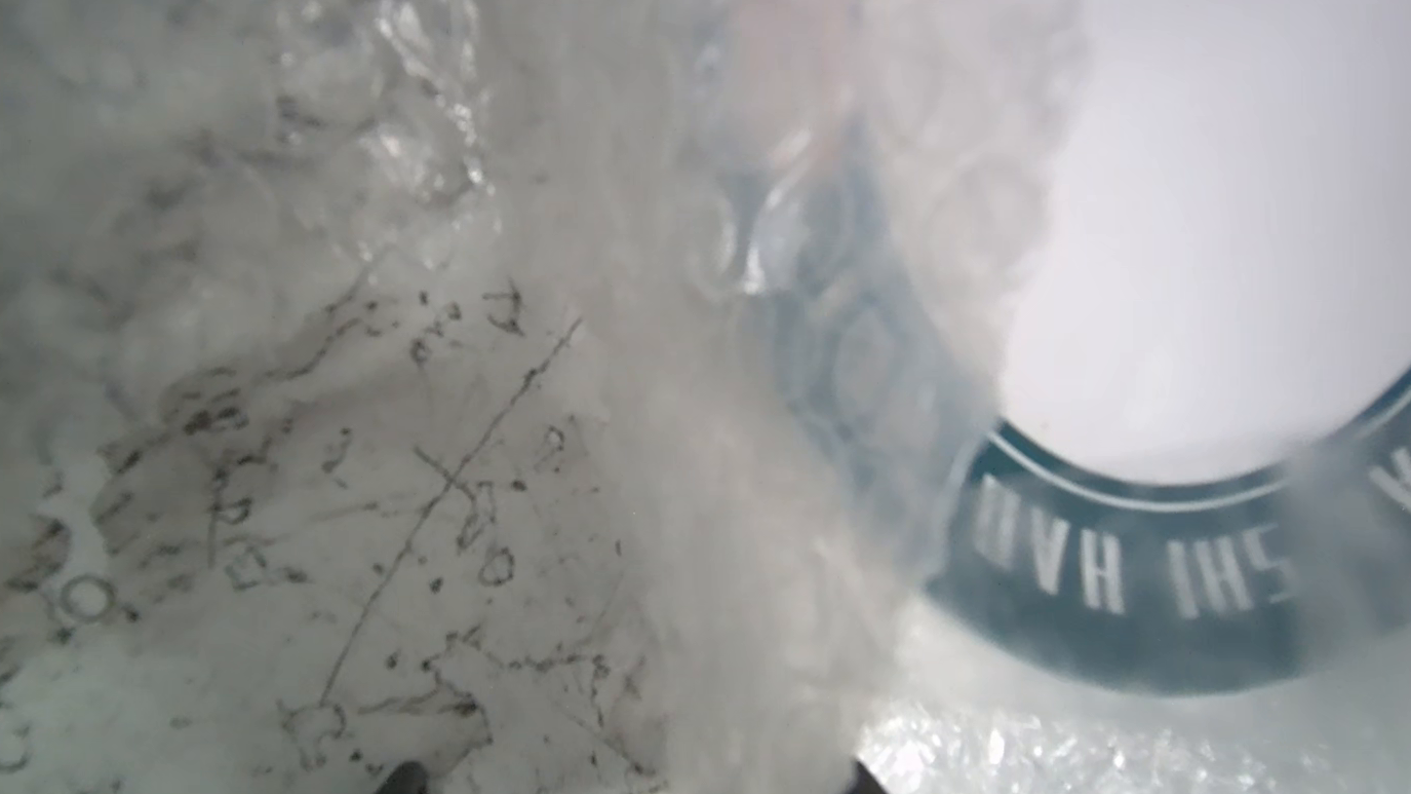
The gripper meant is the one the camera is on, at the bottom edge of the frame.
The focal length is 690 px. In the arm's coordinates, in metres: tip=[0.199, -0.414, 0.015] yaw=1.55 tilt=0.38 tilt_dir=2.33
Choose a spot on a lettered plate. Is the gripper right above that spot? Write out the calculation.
Lettered plate: at (1210, 202)
Where the gripper would land: (605, 765)
Offset right in the image ≈ 0.078 m
Offset up in the image ≈ 0.074 m
Image right, in the arm's axes = (cos(yaw), sin(yaw)) = (cos(1.55), sin(1.55)) = (0.021, 1.000)
Image up, in the arm's axes = (-sin(yaw), cos(yaw)) = (-1.000, 0.021)
Move = offset right × image right + offset up × image up = 0.078 × (0.021, 1.000) + 0.074 × (-1.000, 0.021) = (-0.072, 0.080) m
Target = tip + move = (0.199, -0.414) + (-0.072, 0.080) = (0.127, -0.334) m
Distance to move = √((-0.072)² + 0.080²) = 0.108 m
Lined up (within 0.02 m)? 0.108 ≥ 0.02, so no
